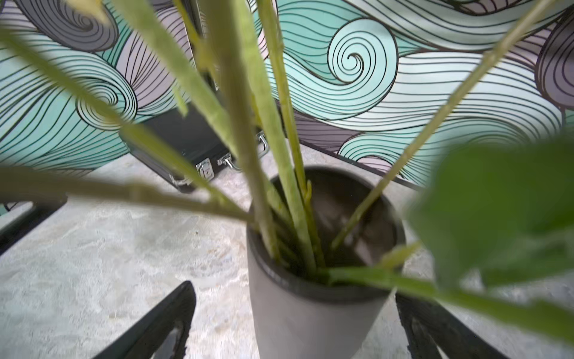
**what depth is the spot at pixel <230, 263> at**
That's 0.296 m.

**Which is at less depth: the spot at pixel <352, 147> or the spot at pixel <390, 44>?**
The spot at pixel <390, 44> is the nearer one.

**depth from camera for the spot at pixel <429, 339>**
About 0.077 m from the camera.

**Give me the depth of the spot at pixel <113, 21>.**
0.425 m from the camera.

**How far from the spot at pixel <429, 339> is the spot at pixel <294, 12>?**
The distance is about 0.491 m.

